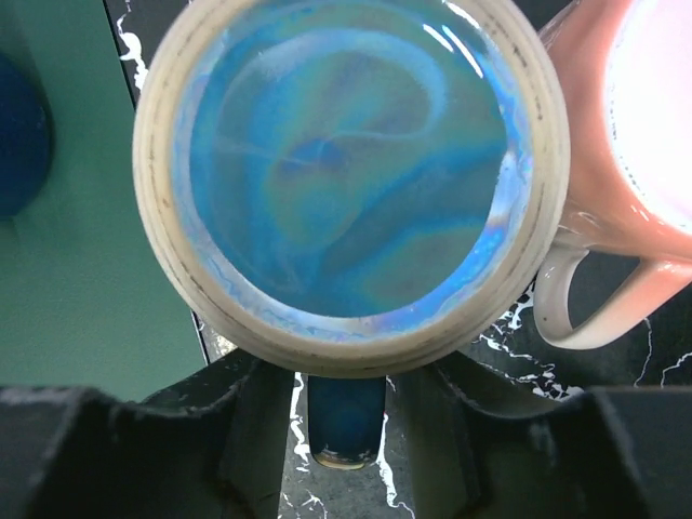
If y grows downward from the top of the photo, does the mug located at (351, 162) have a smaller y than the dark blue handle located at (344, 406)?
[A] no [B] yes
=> B
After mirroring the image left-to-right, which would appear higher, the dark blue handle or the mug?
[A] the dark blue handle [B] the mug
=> B
